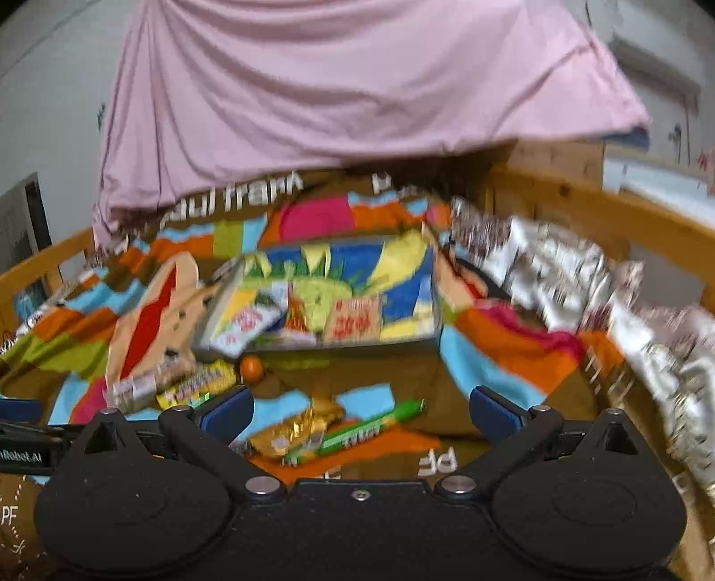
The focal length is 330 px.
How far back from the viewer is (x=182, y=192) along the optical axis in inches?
31.44

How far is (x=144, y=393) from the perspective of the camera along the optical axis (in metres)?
0.35

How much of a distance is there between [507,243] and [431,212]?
0.749 feet

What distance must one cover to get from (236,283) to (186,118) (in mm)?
626

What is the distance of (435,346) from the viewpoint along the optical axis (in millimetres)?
396

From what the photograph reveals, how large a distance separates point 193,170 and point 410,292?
71.1 centimetres

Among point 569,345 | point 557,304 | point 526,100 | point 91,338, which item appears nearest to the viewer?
point 569,345

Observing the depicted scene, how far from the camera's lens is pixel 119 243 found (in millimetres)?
736

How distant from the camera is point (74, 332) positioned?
402mm

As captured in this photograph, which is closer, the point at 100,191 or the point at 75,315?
the point at 75,315

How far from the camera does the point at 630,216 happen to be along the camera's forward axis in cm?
29.9

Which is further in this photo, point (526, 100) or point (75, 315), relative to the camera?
point (526, 100)

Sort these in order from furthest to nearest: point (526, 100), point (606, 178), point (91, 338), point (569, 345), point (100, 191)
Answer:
point (100, 191) > point (526, 100) > point (91, 338) > point (606, 178) > point (569, 345)

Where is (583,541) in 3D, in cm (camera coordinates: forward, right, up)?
(3.4, 3.5, -3.6)

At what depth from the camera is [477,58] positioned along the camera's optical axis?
0.55m

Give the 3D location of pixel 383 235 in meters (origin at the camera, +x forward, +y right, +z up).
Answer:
(0.623, 0.042, 0.139)

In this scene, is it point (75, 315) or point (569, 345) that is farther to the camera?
point (75, 315)

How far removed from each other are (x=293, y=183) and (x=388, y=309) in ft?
1.25

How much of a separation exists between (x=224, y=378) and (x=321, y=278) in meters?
0.25

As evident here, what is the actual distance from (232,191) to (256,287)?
29.0 cm

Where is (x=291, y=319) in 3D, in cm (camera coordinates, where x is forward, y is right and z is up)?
(47.0, -9.9, -1.6)

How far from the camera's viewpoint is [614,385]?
200mm

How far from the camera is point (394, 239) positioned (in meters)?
0.59
